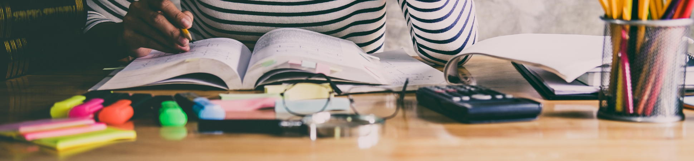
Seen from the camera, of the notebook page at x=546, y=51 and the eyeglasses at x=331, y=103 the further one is the notebook page.
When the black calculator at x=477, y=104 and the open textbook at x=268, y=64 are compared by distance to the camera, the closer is the black calculator.
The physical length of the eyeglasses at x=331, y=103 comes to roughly 13.8 cm.
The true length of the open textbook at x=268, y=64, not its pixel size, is 44.3 cm.
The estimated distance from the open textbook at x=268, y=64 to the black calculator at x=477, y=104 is 26.6 cm.
